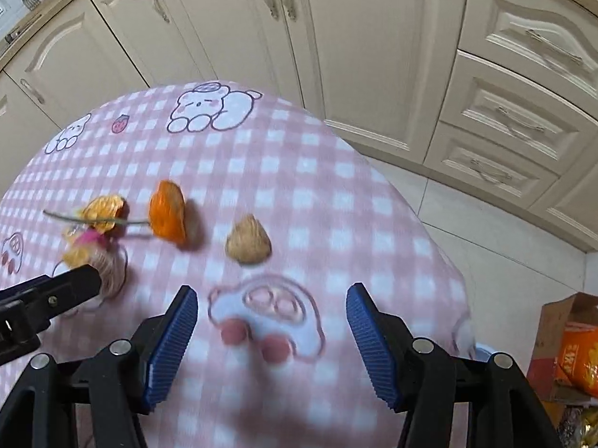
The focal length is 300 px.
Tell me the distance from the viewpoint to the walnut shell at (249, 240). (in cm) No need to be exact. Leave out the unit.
16
